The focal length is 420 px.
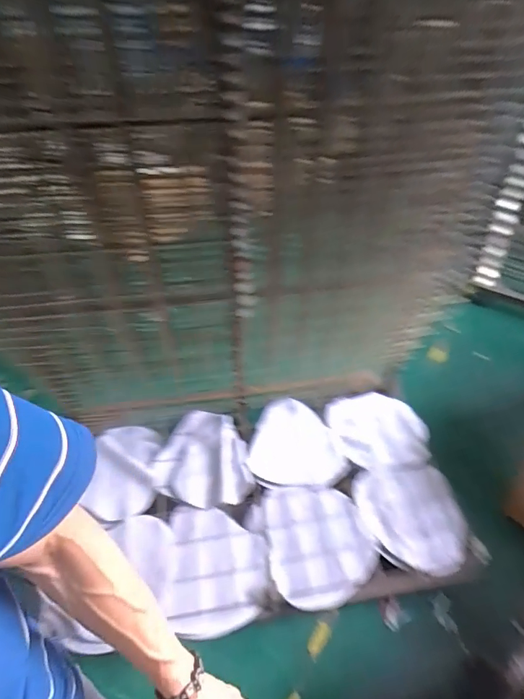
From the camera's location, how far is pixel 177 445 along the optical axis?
1.442 m

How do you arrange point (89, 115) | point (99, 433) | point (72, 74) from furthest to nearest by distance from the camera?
1. point (99, 433)
2. point (89, 115)
3. point (72, 74)

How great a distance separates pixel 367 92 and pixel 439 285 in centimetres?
52.4

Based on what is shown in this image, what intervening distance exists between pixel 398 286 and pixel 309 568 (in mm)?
810

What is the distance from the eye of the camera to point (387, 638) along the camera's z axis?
1204 millimetres

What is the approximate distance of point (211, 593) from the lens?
3.653 feet

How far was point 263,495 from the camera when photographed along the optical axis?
1.320 meters

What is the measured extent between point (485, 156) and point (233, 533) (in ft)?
3.800

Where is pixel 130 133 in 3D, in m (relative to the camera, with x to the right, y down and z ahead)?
(-0.253, -0.413, 0.801)

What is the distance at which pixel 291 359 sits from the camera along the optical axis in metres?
1.286

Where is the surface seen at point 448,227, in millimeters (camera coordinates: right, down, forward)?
(445, -292, 995)

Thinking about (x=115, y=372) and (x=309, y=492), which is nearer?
(x=115, y=372)

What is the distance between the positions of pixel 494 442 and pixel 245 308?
1664 mm

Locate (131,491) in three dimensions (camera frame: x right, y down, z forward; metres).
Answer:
(-0.411, 0.445, 1.310)

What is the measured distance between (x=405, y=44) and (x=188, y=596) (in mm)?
1332

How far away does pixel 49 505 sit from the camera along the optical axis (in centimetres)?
27.8

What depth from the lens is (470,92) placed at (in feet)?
2.679

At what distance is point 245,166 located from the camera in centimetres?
82.4

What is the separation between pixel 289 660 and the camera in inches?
45.32

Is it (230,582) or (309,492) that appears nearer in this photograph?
(230,582)

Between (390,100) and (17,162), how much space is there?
729mm

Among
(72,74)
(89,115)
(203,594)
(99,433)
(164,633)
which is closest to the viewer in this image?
(164,633)

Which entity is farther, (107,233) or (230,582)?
(230,582)
